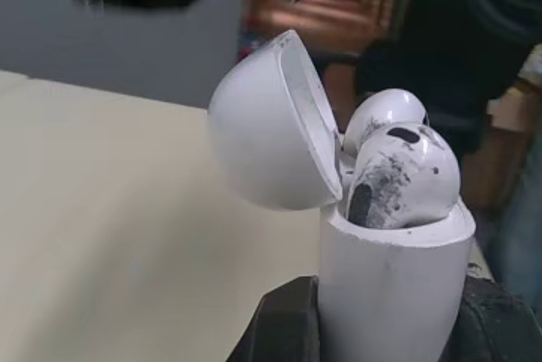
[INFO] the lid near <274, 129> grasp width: 1.6 centimeters
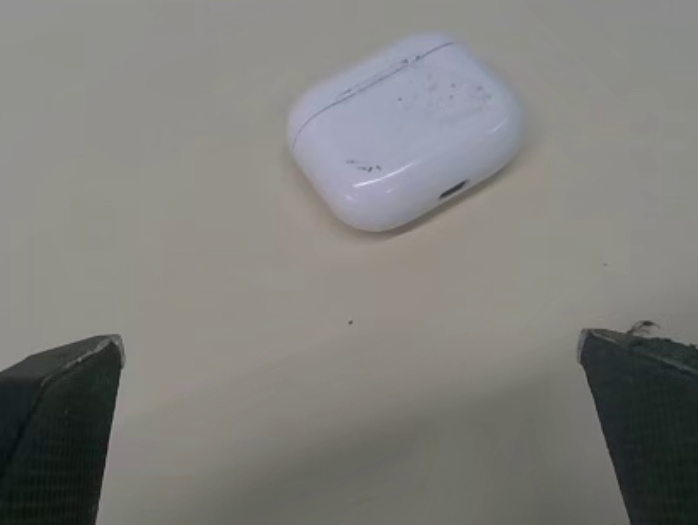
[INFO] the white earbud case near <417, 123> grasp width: 5.0 centimeters
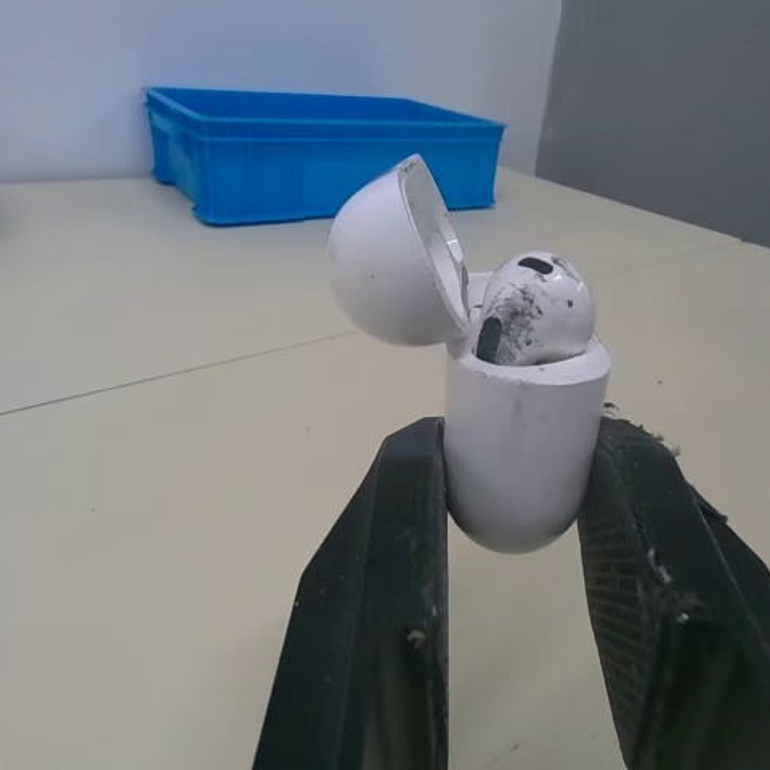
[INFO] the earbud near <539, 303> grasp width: 1.3 centimeters
